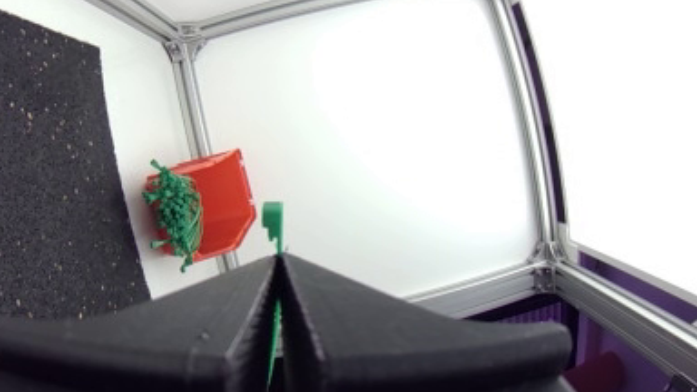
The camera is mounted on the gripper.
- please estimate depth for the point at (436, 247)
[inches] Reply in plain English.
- It's about 37 inches away.
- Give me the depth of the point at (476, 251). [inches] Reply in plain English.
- That's 37 inches.
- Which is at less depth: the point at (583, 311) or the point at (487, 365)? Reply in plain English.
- The point at (487, 365) is closest.
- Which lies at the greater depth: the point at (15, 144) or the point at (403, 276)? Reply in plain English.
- Farther: the point at (403, 276)
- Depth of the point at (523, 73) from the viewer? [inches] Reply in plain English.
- 34 inches, roughly.
